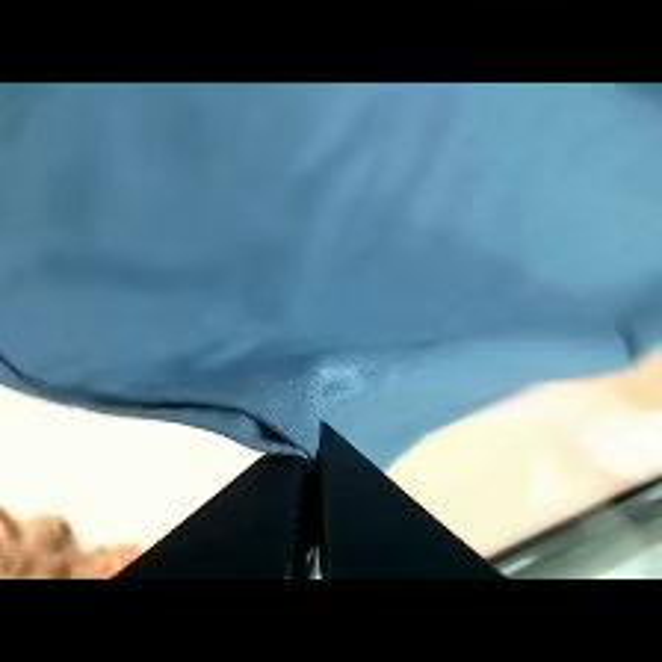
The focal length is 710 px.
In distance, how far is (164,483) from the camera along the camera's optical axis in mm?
299

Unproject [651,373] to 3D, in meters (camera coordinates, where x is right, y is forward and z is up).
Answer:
(0.214, 0.442, -0.020)

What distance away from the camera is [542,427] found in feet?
1.342

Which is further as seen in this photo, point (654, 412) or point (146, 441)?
point (654, 412)

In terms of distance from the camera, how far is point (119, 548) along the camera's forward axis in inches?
11.66

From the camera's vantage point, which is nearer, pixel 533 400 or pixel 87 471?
pixel 87 471

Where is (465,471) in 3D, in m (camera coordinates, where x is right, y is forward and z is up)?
(0.086, 0.388, -0.071)

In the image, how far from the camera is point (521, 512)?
421 millimetres

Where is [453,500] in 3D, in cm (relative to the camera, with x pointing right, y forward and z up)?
(8.0, 39.0, -8.7)

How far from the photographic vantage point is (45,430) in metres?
0.269

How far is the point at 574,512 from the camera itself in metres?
0.447

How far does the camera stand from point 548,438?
41.5 centimetres

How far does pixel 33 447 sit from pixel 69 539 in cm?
4.3

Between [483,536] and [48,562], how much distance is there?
0.241m

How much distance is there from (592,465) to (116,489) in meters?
0.300

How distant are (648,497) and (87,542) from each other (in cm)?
37.6

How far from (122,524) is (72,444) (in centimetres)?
4.3

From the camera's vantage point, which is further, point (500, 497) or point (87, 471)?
point (500, 497)

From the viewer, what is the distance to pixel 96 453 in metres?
0.281

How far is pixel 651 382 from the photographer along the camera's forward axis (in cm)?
44.5
